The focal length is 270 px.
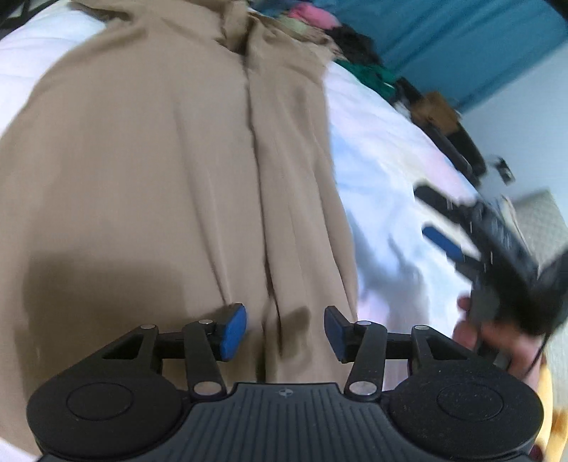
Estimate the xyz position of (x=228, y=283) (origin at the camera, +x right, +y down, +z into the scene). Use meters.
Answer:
(-0.038, 0.023, 0.171)

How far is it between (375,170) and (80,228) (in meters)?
0.39

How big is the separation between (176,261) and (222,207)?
0.06 meters

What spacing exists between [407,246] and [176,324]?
34.1 cm

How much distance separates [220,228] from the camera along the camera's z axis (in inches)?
7.22

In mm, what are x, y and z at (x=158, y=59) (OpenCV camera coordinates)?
(-136, -203, 204)

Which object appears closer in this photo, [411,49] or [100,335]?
[100,335]

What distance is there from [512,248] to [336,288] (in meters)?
0.16

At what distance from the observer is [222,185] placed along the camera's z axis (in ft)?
0.65

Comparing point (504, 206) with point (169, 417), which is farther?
point (504, 206)

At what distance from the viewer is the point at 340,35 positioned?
3.266 ft

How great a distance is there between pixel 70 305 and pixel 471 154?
2.02 meters

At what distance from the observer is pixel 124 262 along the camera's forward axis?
13.6 cm

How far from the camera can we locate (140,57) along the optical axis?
0.19 metres

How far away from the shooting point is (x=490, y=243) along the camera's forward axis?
17.1 centimetres

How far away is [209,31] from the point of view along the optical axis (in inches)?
10.76

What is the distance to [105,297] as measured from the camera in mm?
124

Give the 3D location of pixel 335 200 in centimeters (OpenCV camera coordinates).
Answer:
(5.0, -4.8, 25.9)

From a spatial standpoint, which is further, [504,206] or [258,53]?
[504,206]

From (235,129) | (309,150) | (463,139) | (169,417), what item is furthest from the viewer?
(463,139)

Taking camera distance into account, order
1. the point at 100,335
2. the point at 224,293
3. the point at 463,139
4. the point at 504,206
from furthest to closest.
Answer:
the point at 463,139
the point at 504,206
the point at 224,293
the point at 100,335

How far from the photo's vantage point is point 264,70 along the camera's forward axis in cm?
29.2

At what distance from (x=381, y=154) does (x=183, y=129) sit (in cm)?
36.5
